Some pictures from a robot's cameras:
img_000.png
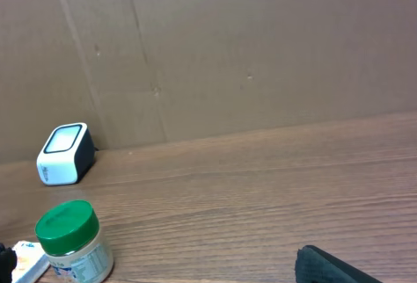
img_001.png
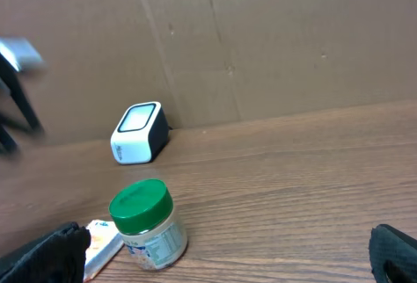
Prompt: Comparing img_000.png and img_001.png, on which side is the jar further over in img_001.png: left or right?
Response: right

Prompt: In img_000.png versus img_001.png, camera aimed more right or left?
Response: right

